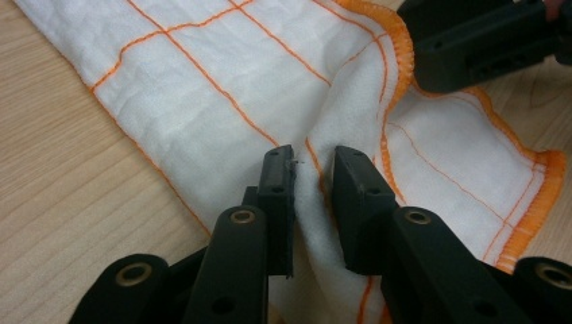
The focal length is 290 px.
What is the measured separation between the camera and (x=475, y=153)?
133 mm

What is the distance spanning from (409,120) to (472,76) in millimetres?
35

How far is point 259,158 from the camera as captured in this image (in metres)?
0.112

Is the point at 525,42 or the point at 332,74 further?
the point at 332,74

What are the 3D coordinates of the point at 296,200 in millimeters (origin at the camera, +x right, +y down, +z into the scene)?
(3, 12, 89)

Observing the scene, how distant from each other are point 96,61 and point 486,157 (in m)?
0.180

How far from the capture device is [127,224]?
4.39 inches

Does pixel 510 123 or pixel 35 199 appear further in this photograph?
pixel 510 123

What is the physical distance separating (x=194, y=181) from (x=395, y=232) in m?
0.073

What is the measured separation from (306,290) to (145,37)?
12.8 cm

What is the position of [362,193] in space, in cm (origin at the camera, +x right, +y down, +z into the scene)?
(1.9, 0.8, 7.2)

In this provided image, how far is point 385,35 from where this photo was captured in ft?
0.332

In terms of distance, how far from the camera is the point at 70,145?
4.86 inches

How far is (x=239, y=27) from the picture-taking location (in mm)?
149

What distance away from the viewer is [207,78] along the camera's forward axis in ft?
0.419

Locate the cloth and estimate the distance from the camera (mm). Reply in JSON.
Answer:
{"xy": [203, 81], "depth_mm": 126}

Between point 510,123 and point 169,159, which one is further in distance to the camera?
point 510,123

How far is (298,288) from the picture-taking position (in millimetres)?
100
